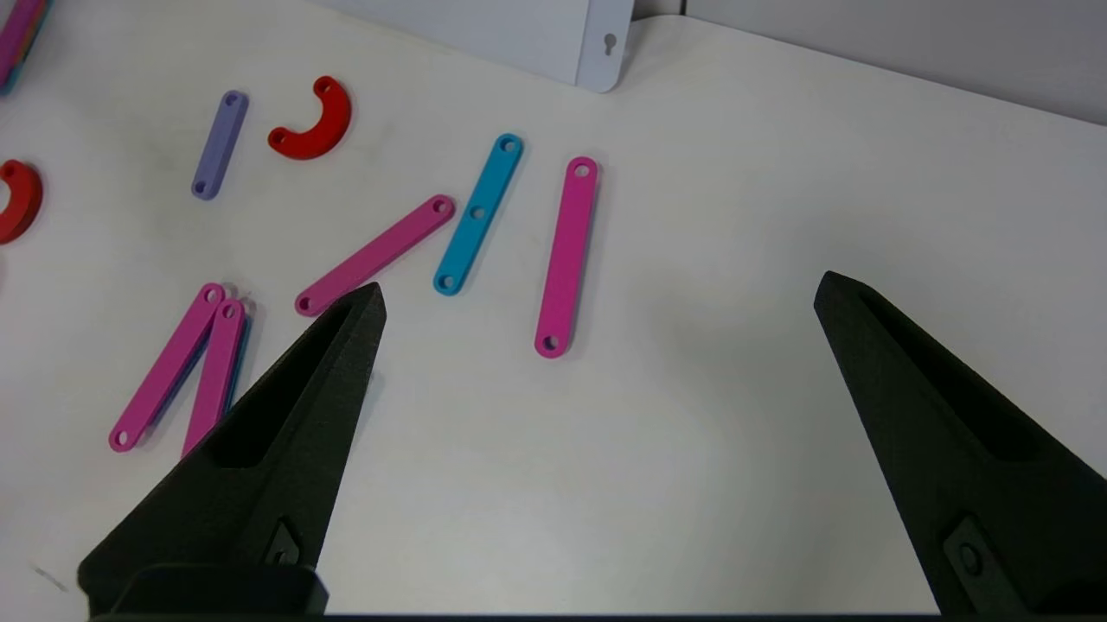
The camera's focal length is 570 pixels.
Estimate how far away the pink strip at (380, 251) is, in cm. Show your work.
Real size ≈ 13.3 cm
Endpoints: (298, 312), (452, 199)
Size in pixels = √((452 - 298)² + (312 - 199)²) = 191 px
Depth = focal length × real size / size in pixels = 570 × 13.3 / 191 = 39.7 cm
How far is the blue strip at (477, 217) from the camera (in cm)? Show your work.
Real size ≈ 12.0 cm
Endpoints: (443, 294), (514, 135)
Size in pixels = √((514 - 443)² + (294 - 135)²) = 174 px
Depth = focal length × real size / size in pixels = 570 × 12.0 / 174 = 39.3 cm
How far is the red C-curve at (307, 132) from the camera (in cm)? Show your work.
Real size ≈ 6.4 cm
Endpoints: (287, 156), (345, 91)
Size in pixels = √((345 - 287)² + (156 - 91)²) = 87 px
Depth = focal length × real size / size in pixels = 570 × 6.4 / 87 = 41.9 cm
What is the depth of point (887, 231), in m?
0.339
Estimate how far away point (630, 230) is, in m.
0.365
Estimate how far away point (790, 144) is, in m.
0.360
